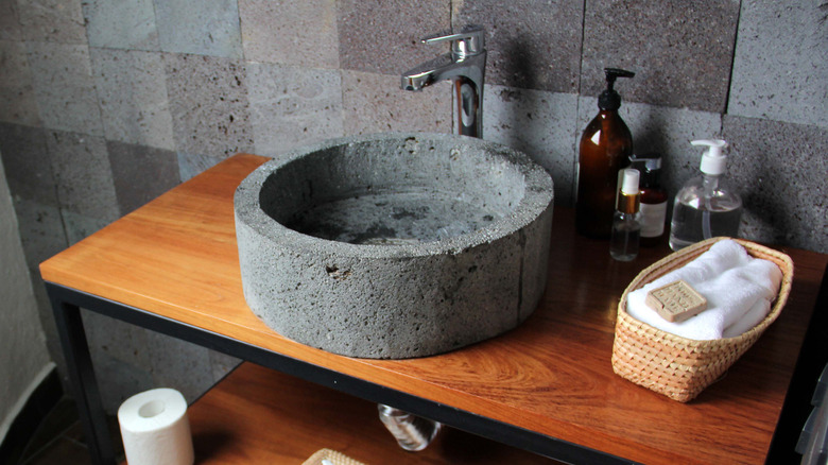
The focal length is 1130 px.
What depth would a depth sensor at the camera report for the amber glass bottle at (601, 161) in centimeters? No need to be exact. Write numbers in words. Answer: One hundred fifty-eight centimetres.
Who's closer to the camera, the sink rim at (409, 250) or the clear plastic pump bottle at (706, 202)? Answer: The sink rim.
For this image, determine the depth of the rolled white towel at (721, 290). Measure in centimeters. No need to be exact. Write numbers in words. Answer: One hundred thirty-two centimetres.
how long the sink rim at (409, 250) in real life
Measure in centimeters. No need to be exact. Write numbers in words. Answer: Forty centimetres.
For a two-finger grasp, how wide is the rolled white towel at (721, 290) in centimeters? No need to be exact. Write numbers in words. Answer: Ten centimetres.
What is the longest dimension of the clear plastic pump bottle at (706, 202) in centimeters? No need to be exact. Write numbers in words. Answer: Fourteen centimetres.
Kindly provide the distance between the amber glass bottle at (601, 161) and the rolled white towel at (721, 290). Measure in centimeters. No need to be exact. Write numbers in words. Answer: Thirty-two centimetres.
